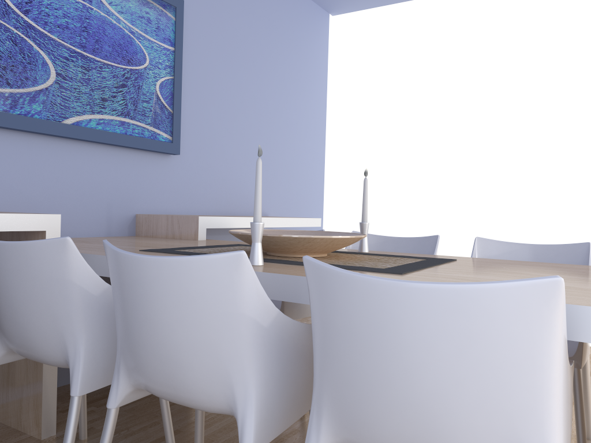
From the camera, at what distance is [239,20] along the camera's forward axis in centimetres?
355

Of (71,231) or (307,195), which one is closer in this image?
(71,231)

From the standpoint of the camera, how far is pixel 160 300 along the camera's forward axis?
1.10 m

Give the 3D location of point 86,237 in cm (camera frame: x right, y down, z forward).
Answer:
(-103, 8, 252)

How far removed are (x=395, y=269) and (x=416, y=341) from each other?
2.13 ft

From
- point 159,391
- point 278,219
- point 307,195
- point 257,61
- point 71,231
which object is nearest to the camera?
point 159,391

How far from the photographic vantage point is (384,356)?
843mm

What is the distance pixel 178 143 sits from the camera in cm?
299

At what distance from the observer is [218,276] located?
105 cm

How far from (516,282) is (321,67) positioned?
4099 millimetres

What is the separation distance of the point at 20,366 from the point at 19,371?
2cm

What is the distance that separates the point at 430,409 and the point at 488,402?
90 millimetres

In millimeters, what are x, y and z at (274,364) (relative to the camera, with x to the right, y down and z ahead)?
(-47, 318, 1133)

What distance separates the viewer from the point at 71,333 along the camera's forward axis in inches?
54.4

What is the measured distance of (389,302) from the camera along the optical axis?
2.68 feet

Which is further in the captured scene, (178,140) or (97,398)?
(178,140)

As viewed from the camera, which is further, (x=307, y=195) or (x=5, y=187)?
(x=307, y=195)

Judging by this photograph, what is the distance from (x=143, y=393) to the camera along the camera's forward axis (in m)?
1.35

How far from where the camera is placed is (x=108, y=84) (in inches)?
101

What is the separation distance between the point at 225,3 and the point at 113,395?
285 centimetres

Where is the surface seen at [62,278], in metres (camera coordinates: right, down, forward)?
(-0.62, 0.15, 1.36)

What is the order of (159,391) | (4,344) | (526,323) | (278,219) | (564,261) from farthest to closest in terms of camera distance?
1. (278,219)
2. (564,261)
3. (4,344)
4. (159,391)
5. (526,323)

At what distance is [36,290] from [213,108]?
2.19 metres
